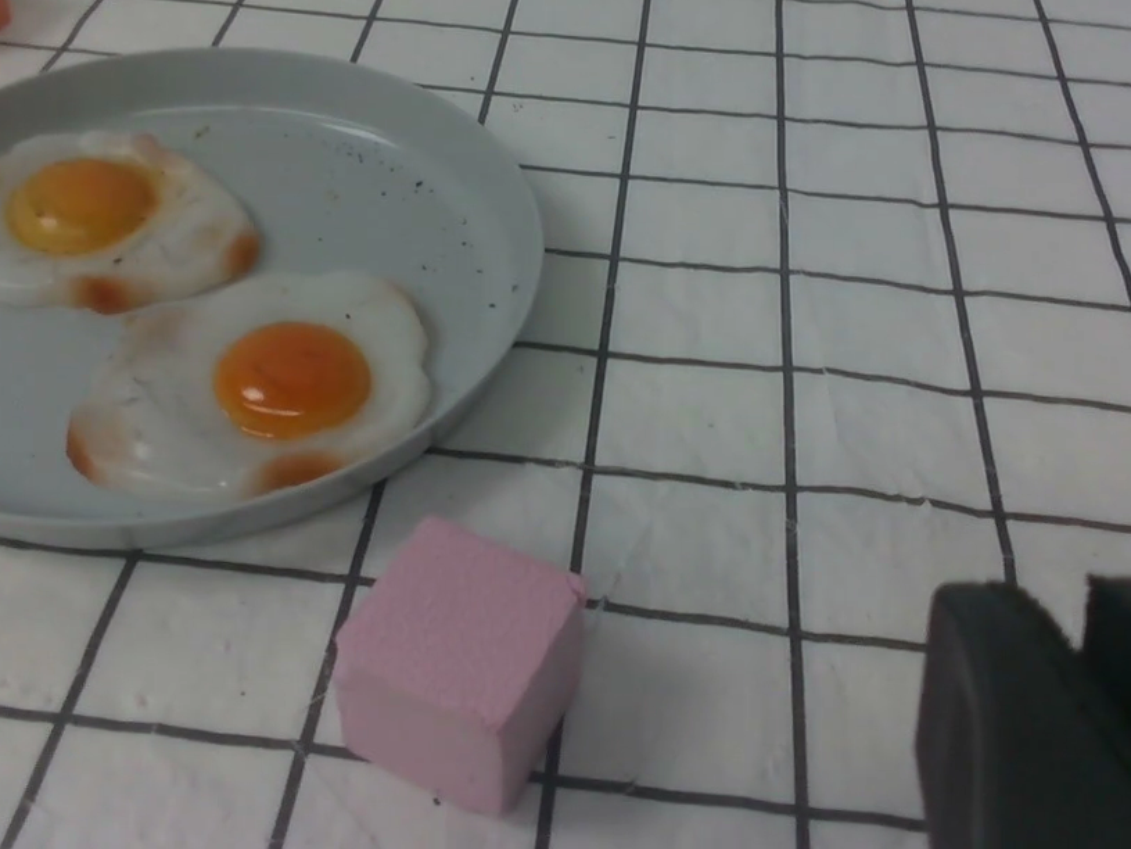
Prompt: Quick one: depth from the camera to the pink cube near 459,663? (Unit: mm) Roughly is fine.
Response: About 219 millimeters

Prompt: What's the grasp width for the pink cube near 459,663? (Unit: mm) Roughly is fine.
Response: About 44 millimeters

